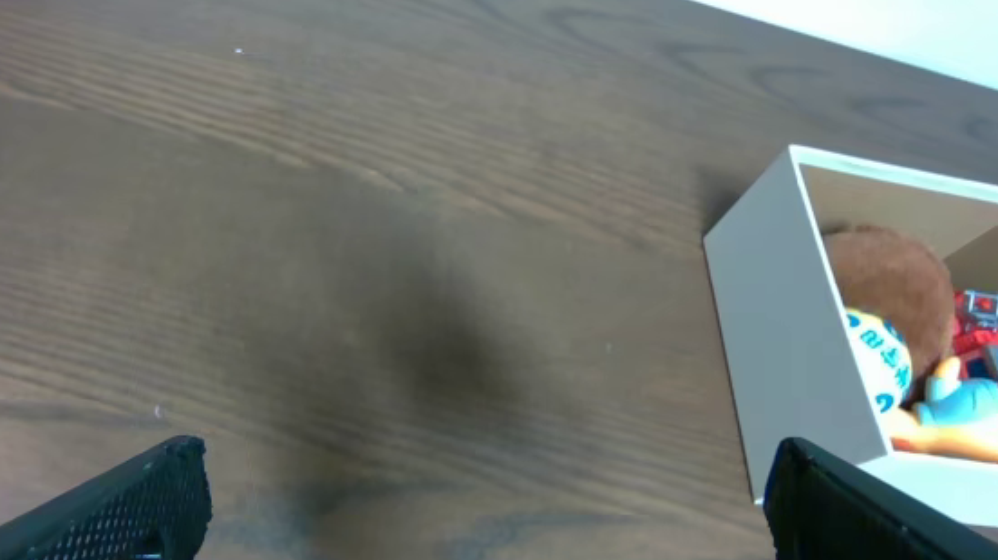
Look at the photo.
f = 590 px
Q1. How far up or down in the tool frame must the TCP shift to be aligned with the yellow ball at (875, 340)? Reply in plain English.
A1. For the arm to point straight at the yellow ball at (875, 340), its up/down shift in the gripper's own frame is 97 mm down.

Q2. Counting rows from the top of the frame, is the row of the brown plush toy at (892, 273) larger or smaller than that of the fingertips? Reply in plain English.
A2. The row number is smaller for the brown plush toy at (892, 273).

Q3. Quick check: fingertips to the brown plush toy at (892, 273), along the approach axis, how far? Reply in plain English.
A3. 224 mm in the pointing direction.

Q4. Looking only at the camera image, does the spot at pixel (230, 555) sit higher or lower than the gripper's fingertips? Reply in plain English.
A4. In the camera image, the spot at pixel (230, 555) appears lower than the gripper's fingertips.

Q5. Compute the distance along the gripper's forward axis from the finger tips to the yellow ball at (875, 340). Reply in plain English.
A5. 184 mm ahead.

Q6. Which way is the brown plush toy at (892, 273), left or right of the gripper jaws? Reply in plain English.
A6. Right, that's it.

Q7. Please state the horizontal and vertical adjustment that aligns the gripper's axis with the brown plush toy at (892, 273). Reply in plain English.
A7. Shift 233 mm to the right and 79 mm down.

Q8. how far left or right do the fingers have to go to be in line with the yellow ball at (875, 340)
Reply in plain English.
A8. 205 mm to the right, approximately.

